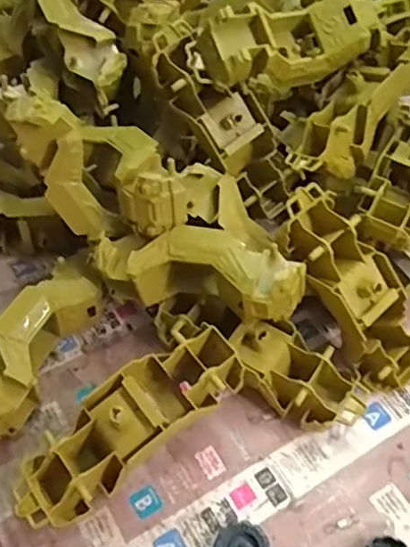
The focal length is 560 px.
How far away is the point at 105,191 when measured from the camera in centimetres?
51.5

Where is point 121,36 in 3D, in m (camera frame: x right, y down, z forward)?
(-0.074, -0.212, 0.509)

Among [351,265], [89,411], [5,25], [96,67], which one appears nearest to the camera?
[89,411]

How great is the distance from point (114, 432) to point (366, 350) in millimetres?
200

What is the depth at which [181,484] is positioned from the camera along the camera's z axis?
0.419m

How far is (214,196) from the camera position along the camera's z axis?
47.0 cm

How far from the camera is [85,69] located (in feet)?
1.636

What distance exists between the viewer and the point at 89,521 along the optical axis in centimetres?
40.2

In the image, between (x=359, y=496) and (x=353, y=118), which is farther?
(x=353, y=118)

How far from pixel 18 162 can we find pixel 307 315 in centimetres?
30.8

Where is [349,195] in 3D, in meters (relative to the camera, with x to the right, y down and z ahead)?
(0.131, -0.070, 0.506)

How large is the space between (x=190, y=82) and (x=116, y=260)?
0.158 metres

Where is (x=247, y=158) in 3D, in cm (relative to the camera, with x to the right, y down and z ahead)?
(3.9, -10.6, 51.9)

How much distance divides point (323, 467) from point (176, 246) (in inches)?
8.07

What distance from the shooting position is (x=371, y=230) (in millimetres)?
455

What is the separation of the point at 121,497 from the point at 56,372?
12.0 cm

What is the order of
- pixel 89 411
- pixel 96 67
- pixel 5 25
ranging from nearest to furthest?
1. pixel 89 411
2. pixel 96 67
3. pixel 5 25

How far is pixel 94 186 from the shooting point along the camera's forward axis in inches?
20.06

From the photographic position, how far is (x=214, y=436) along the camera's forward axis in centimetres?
44.0

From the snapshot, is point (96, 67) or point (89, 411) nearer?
point (89, 411)

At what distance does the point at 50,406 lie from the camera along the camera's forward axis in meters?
0.450

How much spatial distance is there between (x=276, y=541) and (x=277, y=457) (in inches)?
2.40

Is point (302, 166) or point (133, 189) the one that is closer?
point (133, 189)
